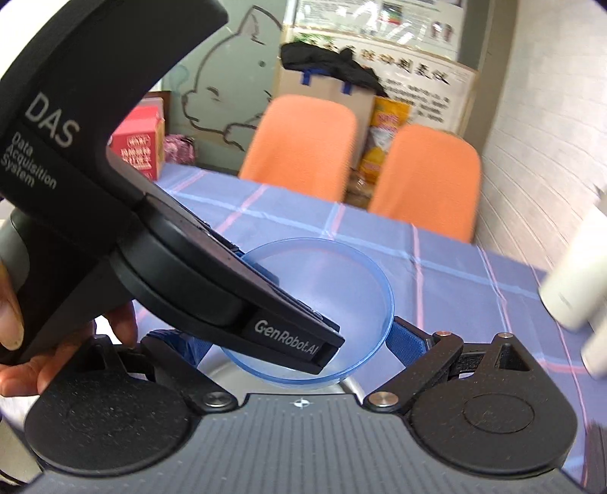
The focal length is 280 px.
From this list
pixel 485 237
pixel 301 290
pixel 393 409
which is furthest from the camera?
pixel 485 237

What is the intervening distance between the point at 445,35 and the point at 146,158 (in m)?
1.293

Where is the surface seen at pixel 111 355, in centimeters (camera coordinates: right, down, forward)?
(-5.8, 3.2, 6.6)

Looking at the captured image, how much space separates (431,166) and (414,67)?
581 millimetres

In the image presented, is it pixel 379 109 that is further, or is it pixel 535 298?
pixel 379 109

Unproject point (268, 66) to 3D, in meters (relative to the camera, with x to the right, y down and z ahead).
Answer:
(-0.185, -0.942, 1.244)

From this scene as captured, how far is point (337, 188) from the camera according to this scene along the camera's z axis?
0.886 meters

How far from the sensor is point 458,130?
1.132 m

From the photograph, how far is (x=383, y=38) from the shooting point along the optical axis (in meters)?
0.993

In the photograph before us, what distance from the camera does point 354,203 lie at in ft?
3.831

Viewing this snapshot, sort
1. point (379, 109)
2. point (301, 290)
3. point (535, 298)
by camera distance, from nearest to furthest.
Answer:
point (301, 290), point (535, 298), point (379, 109)

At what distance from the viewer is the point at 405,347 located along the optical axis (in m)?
0.110

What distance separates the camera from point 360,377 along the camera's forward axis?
0.248 metres

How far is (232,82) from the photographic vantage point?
133.5 cm

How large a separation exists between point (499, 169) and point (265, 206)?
3.282 feet

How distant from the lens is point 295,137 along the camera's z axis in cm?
90.4

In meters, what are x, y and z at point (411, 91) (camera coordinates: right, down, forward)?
(0.496, -0.722, 1.098)

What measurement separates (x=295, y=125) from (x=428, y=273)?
2.311 feet

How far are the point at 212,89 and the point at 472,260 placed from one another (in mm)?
1555

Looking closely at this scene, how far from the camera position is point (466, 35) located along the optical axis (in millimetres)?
846

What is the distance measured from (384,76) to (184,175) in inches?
41.40

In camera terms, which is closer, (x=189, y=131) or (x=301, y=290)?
(x=301, y=290)

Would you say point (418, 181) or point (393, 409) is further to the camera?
point (418, 181)
